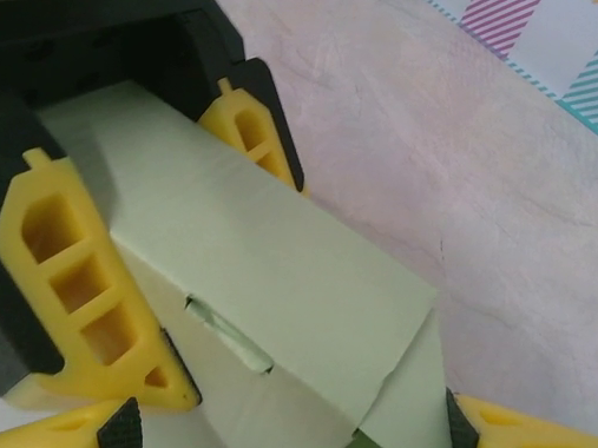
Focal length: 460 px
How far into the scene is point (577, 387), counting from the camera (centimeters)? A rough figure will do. 27 cm
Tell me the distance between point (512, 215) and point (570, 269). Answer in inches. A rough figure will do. 2 in
